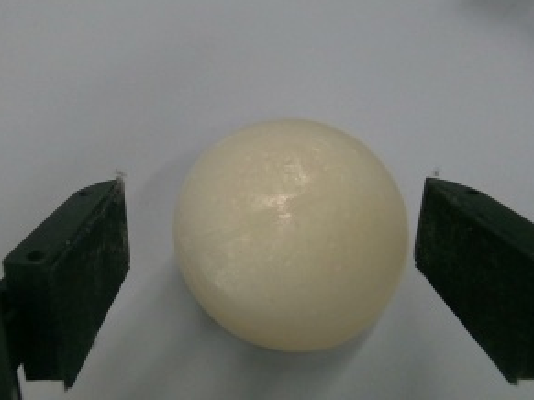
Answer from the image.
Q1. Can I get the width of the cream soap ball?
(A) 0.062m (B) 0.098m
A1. (A) 0.062m

